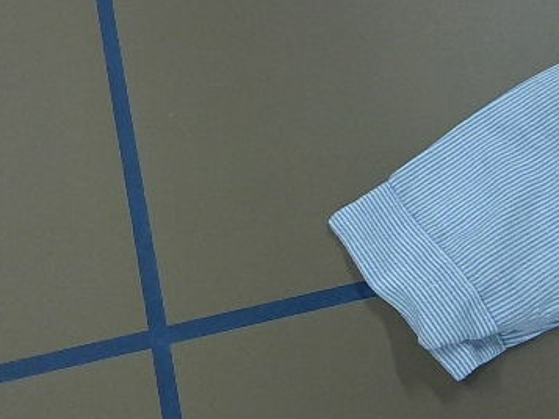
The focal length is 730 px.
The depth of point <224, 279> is 410mm.
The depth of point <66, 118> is 441mm.
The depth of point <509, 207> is 415mm.
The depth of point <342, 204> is 423mm.
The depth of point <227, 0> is 464mm.
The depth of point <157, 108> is 442mm.
